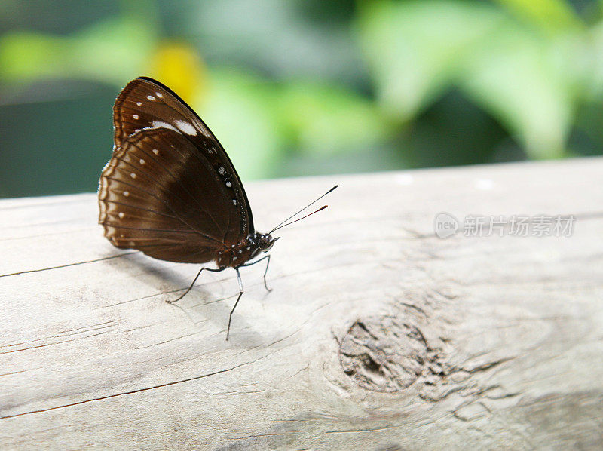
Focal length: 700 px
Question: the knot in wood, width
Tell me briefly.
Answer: Somewhere near 2.0 centimeters.

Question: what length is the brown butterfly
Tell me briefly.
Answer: It measures roughly 5.6 centimeters.

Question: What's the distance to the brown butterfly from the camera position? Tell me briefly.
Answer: About 17.2 centimeters from the camera.

